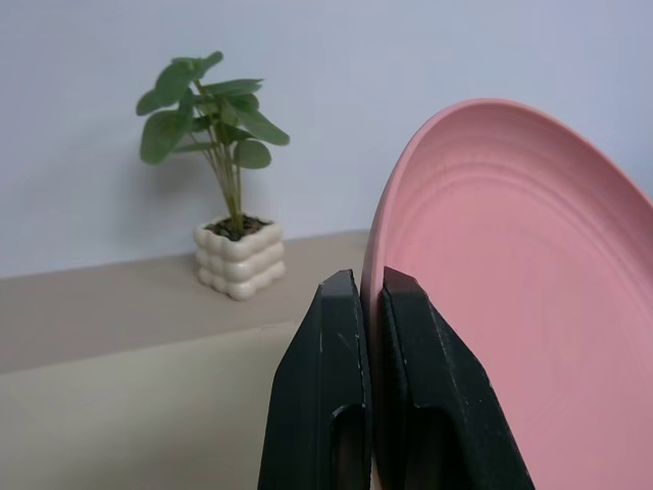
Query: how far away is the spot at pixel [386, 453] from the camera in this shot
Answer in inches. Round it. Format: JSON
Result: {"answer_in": 3}
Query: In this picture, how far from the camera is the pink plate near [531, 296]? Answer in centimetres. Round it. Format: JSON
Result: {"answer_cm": 16}
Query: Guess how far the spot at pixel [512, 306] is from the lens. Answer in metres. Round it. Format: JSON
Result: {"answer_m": 0.15}
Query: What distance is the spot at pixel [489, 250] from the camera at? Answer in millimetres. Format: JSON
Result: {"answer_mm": 158}
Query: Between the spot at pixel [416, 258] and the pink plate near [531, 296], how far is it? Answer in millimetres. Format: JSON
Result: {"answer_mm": 60}
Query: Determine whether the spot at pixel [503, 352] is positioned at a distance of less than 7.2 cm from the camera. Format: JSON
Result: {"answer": false}
